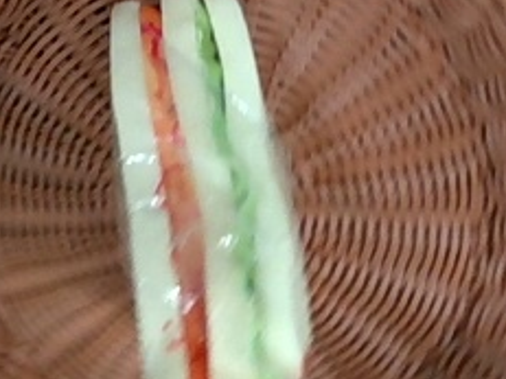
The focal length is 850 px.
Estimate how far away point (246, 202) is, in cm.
26.0
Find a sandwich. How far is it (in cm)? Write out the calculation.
Position in the image: (211, 228)
Opposite edges: (126, 217), (289, 197)
Size in the image = √((289 - 126)² + (217 - 197)²) = 164 px
Physical size ≈ 5.1 cm
Distance = focal length · physical size / size in the image = 850 · 5.1 / 164 = 26.4 cm
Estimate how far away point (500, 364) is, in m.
0.320
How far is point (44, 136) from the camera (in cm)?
33.9
